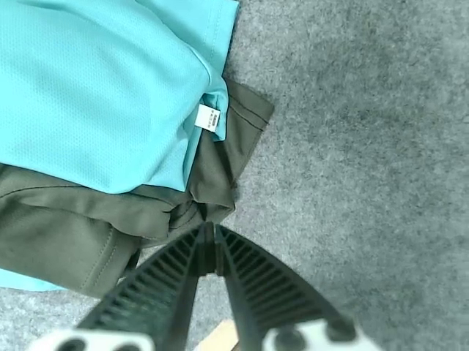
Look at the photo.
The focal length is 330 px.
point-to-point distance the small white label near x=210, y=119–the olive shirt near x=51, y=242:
4.4in
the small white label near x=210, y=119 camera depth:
7.6in
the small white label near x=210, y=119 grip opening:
0.5in
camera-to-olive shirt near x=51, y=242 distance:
7.3in
